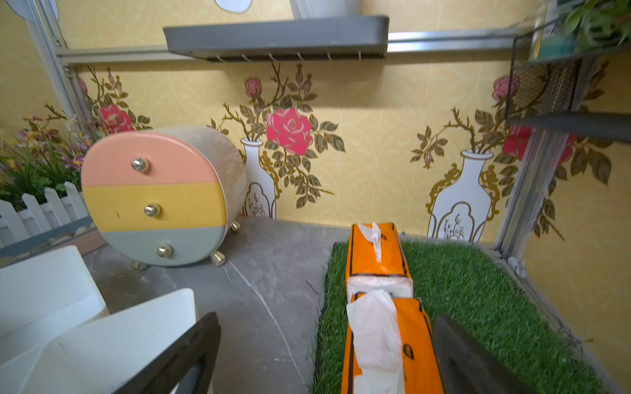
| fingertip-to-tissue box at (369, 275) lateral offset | right 6.6 centimeters |
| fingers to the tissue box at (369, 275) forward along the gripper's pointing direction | 17.6 centimeters |
